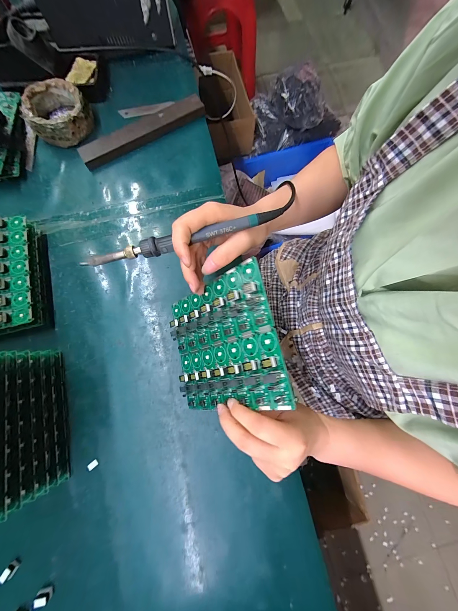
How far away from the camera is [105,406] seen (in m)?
0.285

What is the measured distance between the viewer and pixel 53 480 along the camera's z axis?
0.252 metres

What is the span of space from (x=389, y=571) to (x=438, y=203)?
1.233m

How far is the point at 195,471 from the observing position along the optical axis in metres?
0.271

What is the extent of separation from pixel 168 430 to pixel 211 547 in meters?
0.129

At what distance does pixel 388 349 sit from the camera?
194 mm

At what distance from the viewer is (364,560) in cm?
79.7

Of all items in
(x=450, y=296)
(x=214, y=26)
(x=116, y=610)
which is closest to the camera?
(x=450, y=296)

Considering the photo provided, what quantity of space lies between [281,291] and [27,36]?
0.525 m

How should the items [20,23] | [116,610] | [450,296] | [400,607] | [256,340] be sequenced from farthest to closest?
1. [400,607]
2. [20,23]
3. [116,610]
4. [256,340]
5. [450,296]

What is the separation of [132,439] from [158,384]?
0.226ft

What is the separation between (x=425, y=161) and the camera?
0.581ft

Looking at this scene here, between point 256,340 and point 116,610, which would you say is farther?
point 116,610

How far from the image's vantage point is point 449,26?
14.6cm

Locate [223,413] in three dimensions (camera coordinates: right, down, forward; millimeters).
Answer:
(-5, 107, 227)

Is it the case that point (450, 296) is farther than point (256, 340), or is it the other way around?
point (256, 340)

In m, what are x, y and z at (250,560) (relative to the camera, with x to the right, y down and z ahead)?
(0.024, 0.279, 0.250)

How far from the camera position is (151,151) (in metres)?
0.364

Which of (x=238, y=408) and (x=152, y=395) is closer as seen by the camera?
(x=238, y=408)

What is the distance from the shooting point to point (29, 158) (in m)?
0.355

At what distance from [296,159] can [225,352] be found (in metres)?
1.073

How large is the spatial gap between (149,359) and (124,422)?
3.11 inches

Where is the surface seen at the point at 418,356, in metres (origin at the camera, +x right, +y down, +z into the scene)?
(0.145, 0.039, 0.175)
